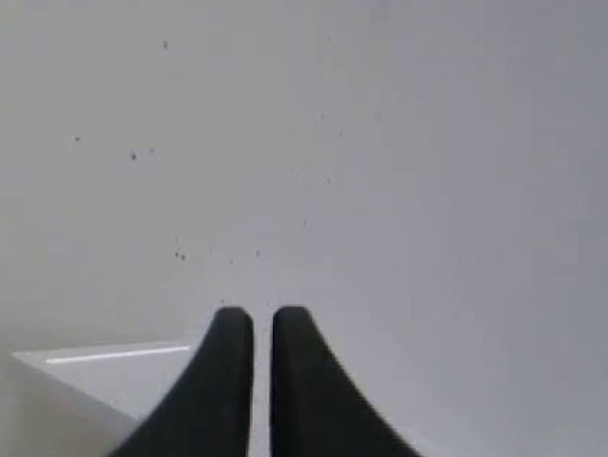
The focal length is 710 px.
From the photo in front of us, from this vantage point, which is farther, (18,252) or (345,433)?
(18,252)

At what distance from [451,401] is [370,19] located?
34.5cm

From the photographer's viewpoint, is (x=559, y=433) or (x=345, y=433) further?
(x=559, y=433)

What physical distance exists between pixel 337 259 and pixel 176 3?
32.5 cm

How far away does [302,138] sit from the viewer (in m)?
0.68

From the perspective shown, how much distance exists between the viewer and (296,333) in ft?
0.36

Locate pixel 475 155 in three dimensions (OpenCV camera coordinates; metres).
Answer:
(0.147, -0.063, 0.614)

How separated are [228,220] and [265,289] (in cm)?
7.8

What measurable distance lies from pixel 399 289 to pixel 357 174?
0.11 m

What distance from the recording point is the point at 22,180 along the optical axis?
0.83m

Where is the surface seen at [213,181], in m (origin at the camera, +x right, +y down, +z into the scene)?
(-0.093, -0.048, 0.722)

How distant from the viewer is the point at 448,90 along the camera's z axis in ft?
2.05

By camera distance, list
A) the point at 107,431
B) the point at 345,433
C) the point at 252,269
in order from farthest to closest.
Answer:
the point at 252,269 > the point at 107,431 > the point at 345,433

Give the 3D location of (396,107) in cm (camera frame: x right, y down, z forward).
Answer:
(8.4, -11.0, 64.3)

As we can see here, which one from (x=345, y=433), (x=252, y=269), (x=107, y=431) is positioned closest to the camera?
(x=345, y=433)

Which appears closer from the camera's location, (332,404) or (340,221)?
(332,404)

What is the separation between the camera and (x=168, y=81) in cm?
74.8

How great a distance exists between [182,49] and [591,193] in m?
0.42

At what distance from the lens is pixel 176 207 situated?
2.429 ft

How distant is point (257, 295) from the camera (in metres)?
0.70

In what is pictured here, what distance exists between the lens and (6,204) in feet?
2.77

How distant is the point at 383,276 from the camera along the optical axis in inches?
25.52

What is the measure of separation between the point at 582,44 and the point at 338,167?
0.756 ft
